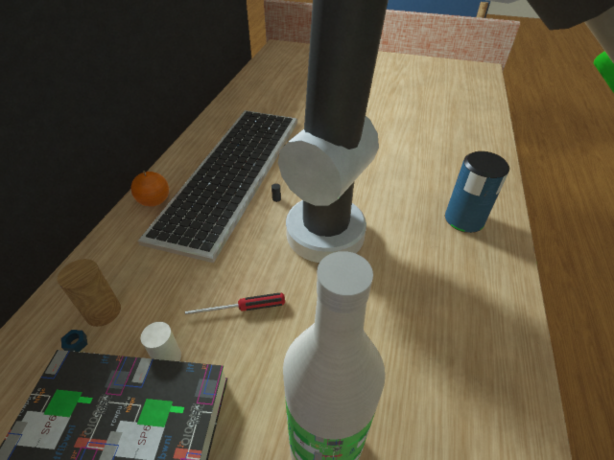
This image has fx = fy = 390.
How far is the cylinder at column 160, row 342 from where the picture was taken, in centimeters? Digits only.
44.9
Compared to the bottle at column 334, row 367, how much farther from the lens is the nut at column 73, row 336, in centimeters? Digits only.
26.0
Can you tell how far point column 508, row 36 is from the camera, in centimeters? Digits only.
108.1
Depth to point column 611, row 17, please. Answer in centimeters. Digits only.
23.3
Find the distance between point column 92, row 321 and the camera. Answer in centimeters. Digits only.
51.8
